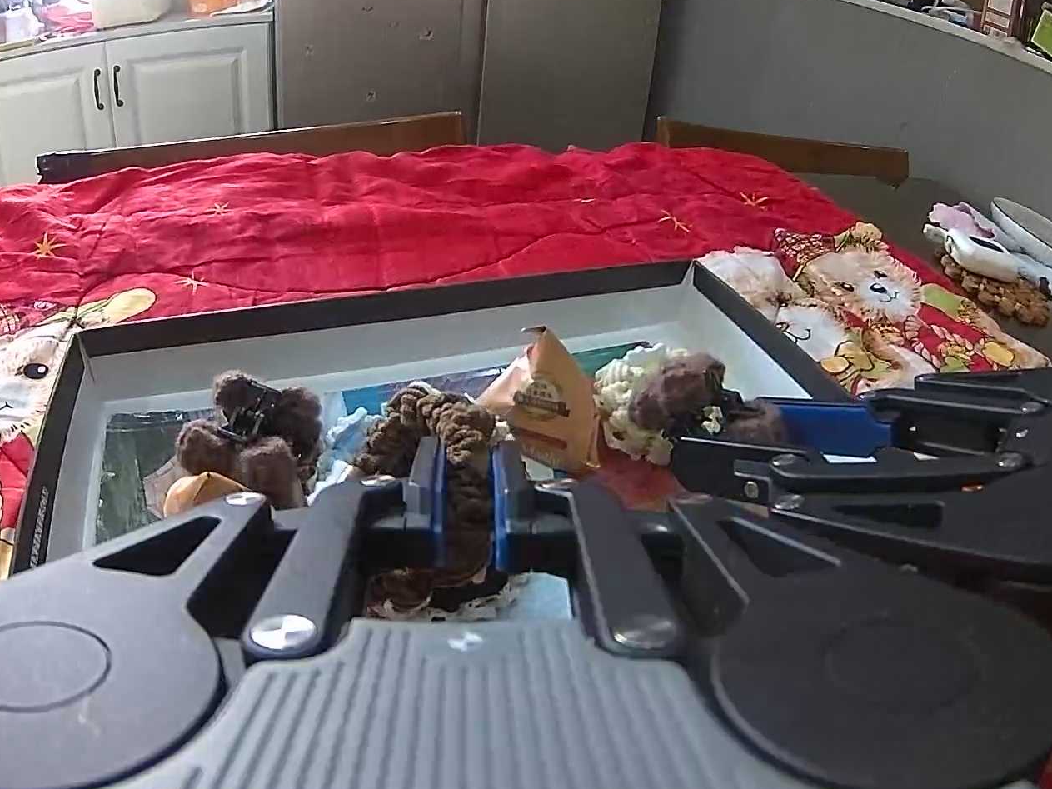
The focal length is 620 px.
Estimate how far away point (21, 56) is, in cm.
123.1
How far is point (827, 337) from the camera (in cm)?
34.1
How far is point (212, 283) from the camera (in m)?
0.352
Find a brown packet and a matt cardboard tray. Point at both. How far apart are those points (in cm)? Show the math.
Brown packet: at (540, 392), depth ≈ 22.7 cm
Matt cardboard tray: at (142, 377), depth ≈ 24.4 cm
Offset across the image ≈ 16.9 cm
Depth offset = 24.4 − 22.7 = 1.7 cm
Straight-line distance = √(offset across the image² + depth offset²) = √(16.9² + 1.7²) = 17.0 cm
